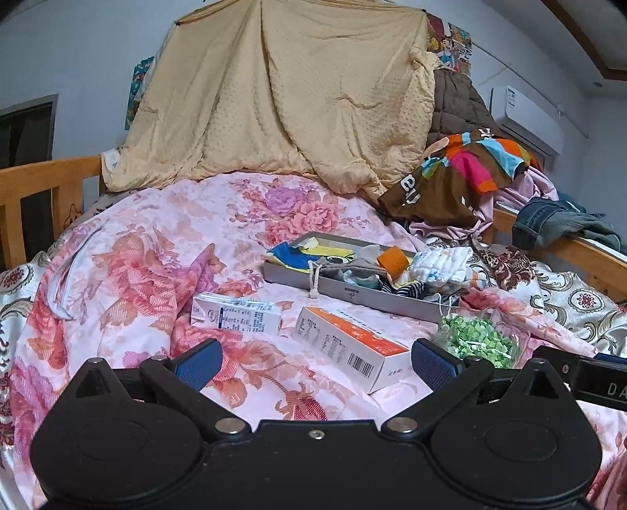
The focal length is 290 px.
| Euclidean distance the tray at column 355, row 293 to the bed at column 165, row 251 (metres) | 0.320 |
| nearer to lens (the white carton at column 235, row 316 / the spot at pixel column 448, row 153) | white carton at column 235, row 316 |
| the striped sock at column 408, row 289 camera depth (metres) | 0.464 |
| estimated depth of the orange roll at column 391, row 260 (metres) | 0.477 |
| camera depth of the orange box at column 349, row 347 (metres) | 0.302 |
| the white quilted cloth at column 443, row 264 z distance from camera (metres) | 0.476 |
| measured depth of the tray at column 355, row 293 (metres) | 0.479 |
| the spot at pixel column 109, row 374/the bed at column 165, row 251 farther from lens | bed at column 165, row 251 |
